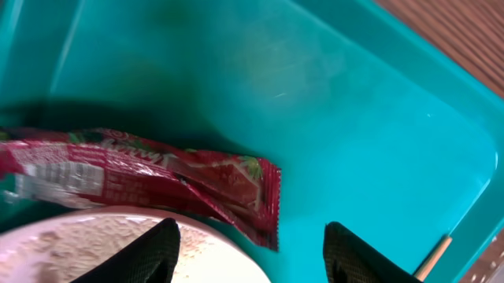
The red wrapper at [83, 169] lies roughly 0.088 m from the fingertips.
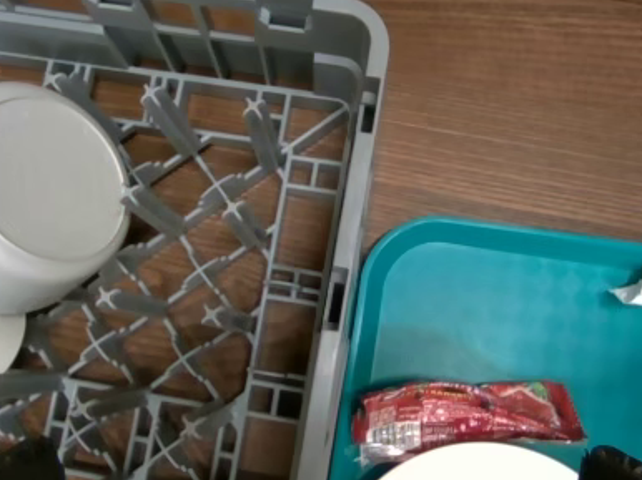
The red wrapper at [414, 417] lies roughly 0.232 m from the fingertips.
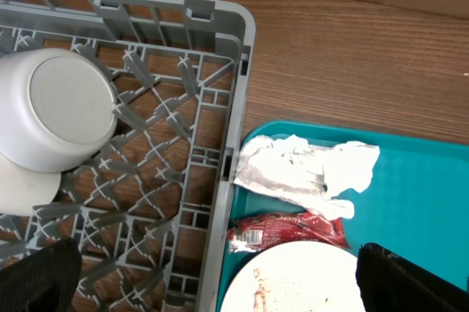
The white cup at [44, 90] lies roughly 0.219 m from the fingertips.
